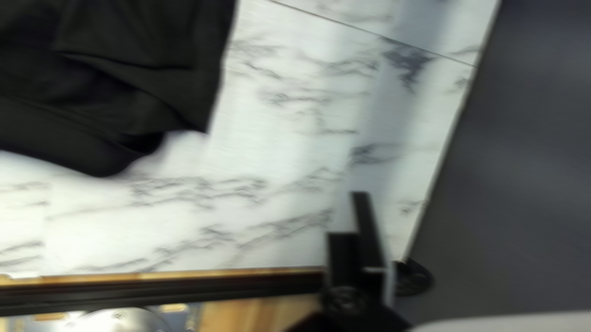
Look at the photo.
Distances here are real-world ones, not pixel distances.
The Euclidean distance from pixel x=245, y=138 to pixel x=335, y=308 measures 40.7cm.
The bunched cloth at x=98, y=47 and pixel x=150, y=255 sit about 20.6cm from each other.
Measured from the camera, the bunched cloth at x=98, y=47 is 37.2cm away.
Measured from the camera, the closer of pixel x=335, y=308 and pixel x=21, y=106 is pixel x=335, y=308.
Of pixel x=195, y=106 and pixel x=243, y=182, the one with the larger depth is pixel x=243, y=182.
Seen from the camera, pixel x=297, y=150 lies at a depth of 53.5cm.
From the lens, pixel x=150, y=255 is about 48.6cm away.
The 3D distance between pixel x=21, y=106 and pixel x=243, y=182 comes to 21.2cm.
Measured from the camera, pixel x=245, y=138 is 49.8cm away.
